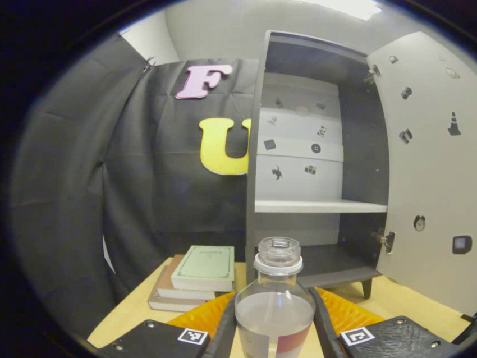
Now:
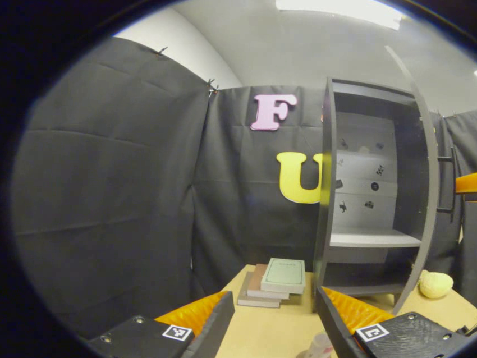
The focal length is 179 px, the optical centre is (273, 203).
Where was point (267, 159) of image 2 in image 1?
[188, 127]
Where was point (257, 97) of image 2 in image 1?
[190, 68]
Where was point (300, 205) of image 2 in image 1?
[225, 177]
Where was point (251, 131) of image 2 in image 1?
[175, 99]
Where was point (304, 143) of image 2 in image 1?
[234, 110]
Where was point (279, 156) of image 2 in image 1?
[202, 123]
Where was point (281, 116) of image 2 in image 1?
[212, 84]
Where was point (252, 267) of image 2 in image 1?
[170, 259]
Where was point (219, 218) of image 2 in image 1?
[132, 201]
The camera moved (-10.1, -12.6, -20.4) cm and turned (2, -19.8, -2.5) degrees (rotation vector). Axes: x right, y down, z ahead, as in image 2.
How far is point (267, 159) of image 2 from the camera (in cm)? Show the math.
Same point in image 1: (188, 127)
Lens distortion: too large to triangulate
Estimated depth ≈ 113.6 cm
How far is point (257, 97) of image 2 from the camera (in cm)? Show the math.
Same point in image 1: (190, 68)
Lens distortion: too large to triangulate
Estimated depth ≈ 118.6 cm
